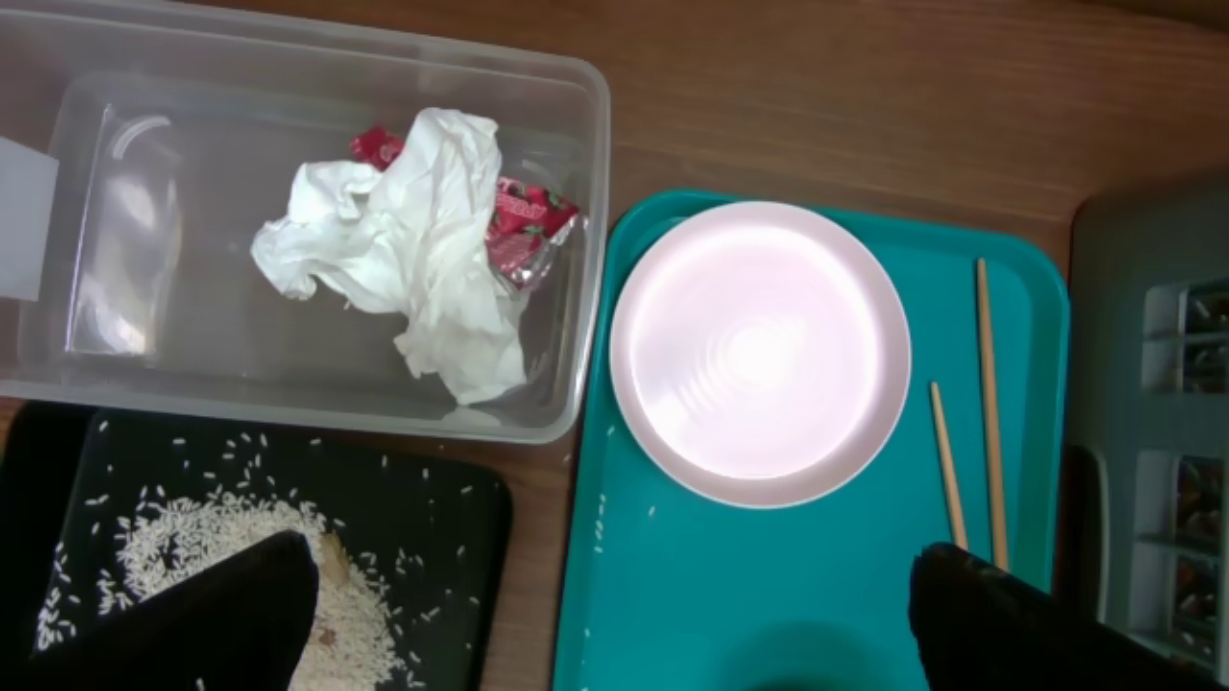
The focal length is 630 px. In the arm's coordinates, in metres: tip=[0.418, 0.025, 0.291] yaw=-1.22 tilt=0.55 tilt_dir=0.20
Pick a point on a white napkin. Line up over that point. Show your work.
White napkin: pixel (381, 233)
Where the gripper would land: (570, 440)
Error right in the image ≈ -0.107 m
Error up in the image ≈ 0.117 m
Image right, in the arm's axes = (cos(yaw), sin(yaw)) = (cos(-1.22), sin(-1.22)) = (0.344, -0.939)
Image up, in the arm's axes = (-sin(yaw), cos(yaw)) = (0.939, 0.344)
Move = error right × image right + error up × image up = -0.107 × (0.344, -0.939) + 0.117 × (0.939, 0.344) = (0.073, 0.141) m
Target = tip + move = (0.418, 0.025) + (0.073, 0.141) = (0.491, 0.166) m
Length of the move = √(0.073² + 0.141²) = 0.159 m
Lined up before the move (within 0.02 m)? 0.159 ≥ 0.02, so no
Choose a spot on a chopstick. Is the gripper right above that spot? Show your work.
Chopstick: pixel (984, 285)
Where the gripper would land: (570, 440)
Error right in the image ≈ 0.273 m
Error up in the image ≈ 0.105 m
Image right, in the arm's axes = (cos(yaw), sin(yaw)) = (cos(-1.22), sin(-1.22)) = (0.344, -0.939)
Image up, in the arm's axes = (-sin(yaw), cos(yaw)) = (0.939, 0.344)
Move = error right × image right + error up × image up = 0.273 × (0.344, -0.939) + 0.105 × (0.939, 0.344) = (0.193, -0.220) m
Target = tip + move = (0.418, 0.025) + (0.193, -0.220) = (0.611, -0.195) m
Length of the move = √(0.193² + (-0.220)²) = 0.293 m
Lined up (within 0.02 m)? 0.293 ≥ 0.02, so no
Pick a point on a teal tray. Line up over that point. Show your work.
Teal tray: pixel (726, 597)
Where the gripper would land: (570, 440)
Error right in the image ≈ 0.099 m
Error up in the image ≈ -0.096 m
Image right, in the arm's axes = (cos(yaw), sin(yaw)) = (cos(-1.22), sin(-1.22)) = (0.344, -0.939)
Image up, in the arm's axes = (-sin(yaw), cos(yaw)) = (0.939, 0.344)
Move = error right × image right + error up × image up = 0.099 × (0.344, -0.939) + (-0.096) × (0.939, 0.344) = (-0.056, -0.126) m
Target = tip + move = (0.418, 0.025) + (-0.056, -0.126) = (0.362, -0.101) m
Length of the move = √((-0.056)² + (-0.126)²) = 0.138 m
Lined up before the move (within 0.02 m)? 0.138 ≥ 0.02, so no
